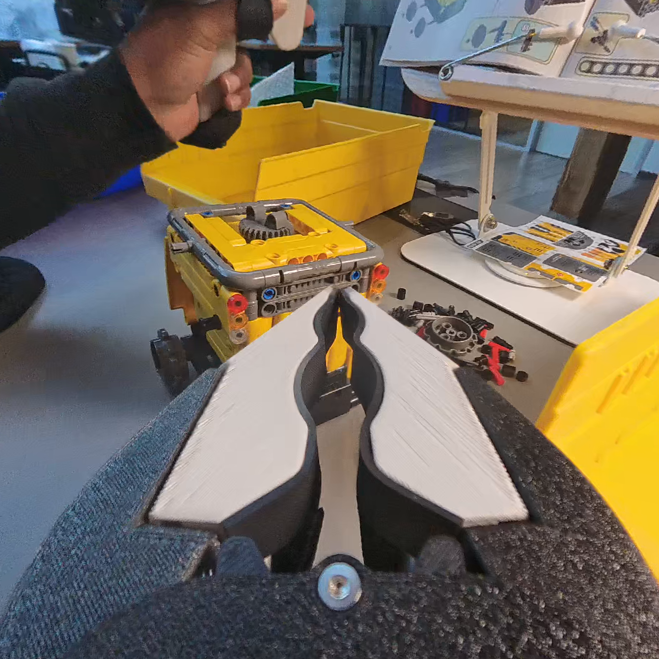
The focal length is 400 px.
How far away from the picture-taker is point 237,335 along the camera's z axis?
180 mm

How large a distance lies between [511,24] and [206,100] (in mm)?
233

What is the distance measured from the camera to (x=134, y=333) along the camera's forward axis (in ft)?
1.02

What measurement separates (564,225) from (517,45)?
0.913ft

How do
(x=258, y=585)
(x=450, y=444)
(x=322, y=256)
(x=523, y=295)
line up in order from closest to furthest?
(x=258, y=585), (x=450, y=444), (x=322, y=256), (x=523, y=295)

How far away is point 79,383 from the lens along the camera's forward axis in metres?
0.27

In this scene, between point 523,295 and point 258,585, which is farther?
point 523,295

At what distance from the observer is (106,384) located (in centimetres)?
26.8

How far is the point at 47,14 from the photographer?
87.86 inches

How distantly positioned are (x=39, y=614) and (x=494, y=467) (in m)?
0.07

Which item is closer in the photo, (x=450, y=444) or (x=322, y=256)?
(x=450, y=444)

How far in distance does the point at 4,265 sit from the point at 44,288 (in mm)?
42

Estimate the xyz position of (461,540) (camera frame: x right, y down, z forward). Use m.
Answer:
(0.021, 0.033, 0.060)

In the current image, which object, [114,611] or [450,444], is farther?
[450,444]

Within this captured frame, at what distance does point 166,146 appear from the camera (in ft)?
1.04

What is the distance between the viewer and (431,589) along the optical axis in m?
0.05

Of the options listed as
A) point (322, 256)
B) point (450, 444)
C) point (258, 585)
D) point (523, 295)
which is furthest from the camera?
point (523, 295)

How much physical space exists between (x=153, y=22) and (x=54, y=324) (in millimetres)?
230

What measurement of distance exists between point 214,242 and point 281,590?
16.6 cm

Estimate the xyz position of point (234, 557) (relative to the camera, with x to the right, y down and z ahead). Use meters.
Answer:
(-0.014, 0.033, 0.058)

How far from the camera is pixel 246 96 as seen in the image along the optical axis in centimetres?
32.0

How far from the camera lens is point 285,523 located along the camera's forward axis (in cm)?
7.0

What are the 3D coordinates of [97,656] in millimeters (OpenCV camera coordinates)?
(-26, 37, 46)
